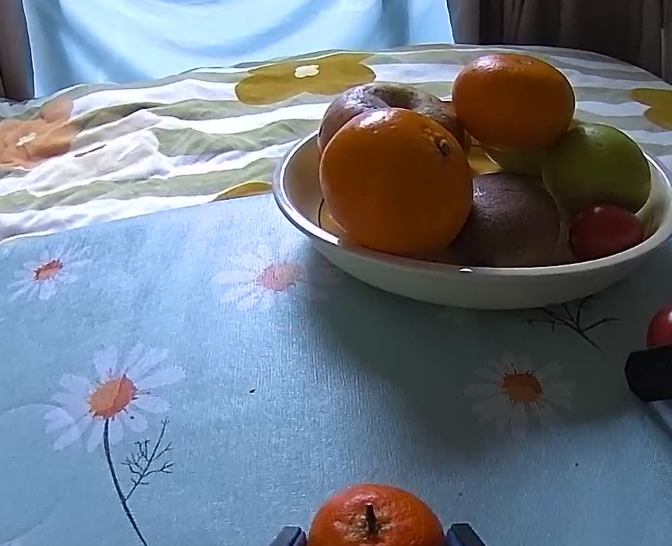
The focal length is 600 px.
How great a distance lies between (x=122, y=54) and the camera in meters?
1.50

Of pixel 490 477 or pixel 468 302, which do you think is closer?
pixel 490 477

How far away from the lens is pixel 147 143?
3.134 feet

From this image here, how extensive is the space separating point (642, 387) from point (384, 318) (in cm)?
10.8

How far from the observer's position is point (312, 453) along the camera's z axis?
195mm

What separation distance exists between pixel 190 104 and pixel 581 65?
31.54 inches

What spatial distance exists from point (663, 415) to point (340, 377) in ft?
0.40

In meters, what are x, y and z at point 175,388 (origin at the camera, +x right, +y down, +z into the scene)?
(-0.064, 0.044, 0.227)

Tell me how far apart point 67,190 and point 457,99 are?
772 mm

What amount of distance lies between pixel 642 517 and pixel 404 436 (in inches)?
3.33

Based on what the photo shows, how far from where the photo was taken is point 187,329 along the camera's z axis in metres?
0.26

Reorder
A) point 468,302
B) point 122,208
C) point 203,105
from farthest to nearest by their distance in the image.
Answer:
point 203,105
point 122,208
point 468,302

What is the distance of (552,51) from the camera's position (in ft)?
4.12

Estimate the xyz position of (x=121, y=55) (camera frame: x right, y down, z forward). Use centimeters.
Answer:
(-58.4, -62.0, 149.9)

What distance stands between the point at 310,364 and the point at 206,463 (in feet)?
0.19

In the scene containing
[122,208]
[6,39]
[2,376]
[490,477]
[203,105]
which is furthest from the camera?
[6,39]

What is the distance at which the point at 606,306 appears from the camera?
0.24 meters

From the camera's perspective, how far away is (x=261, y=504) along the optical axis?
0.588 feet

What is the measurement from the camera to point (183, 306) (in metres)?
0.27

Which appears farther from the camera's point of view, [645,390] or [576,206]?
[576,206]

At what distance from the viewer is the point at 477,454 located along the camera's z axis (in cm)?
18.6

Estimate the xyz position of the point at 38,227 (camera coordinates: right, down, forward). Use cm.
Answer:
(-43.7, -8.6, 81.0)

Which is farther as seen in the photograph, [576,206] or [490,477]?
[576,206]
